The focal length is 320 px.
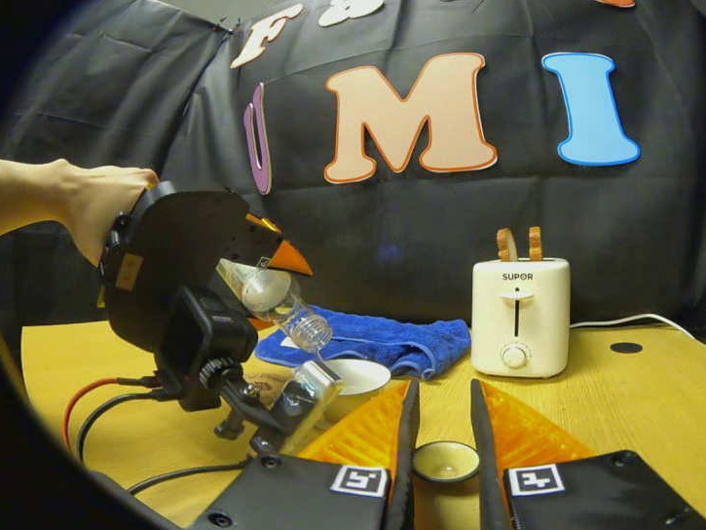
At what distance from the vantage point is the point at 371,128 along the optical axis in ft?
2.03

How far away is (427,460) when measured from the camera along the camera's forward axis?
9.7cm

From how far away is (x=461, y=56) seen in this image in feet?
1.66

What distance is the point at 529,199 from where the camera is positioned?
485mm

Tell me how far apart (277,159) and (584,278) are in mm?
801

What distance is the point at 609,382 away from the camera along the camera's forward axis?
255 mm

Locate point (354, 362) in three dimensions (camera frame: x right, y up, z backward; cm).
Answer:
(-0.3, -11.7, -31.6)

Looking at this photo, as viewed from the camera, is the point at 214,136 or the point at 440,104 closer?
the point at 440,104

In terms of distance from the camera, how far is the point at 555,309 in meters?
0.29

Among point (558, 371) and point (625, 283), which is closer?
point (558, 371)

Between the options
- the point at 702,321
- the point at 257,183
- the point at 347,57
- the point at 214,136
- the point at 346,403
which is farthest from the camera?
the point at 214,136

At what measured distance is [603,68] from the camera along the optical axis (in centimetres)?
34.5

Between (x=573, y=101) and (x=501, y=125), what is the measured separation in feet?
0.53

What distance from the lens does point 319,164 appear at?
0.71 meters

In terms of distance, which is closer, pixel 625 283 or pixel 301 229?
pixel 625 283

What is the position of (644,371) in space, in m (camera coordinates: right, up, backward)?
(0.355, -0.172, -0.244)

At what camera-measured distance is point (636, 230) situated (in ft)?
1.21

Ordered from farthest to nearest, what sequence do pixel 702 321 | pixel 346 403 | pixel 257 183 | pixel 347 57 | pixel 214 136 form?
pixel 214 136 > pixel 257 183 > pixel 347 57 > pixel 702 321 > pixel 346 403

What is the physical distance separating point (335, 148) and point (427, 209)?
27.9 cm

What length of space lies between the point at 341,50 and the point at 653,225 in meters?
0.90

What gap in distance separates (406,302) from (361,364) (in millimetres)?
374

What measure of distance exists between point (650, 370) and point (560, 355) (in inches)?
5.65

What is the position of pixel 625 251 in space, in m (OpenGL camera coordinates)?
(0.473, 0.021, -0.389)
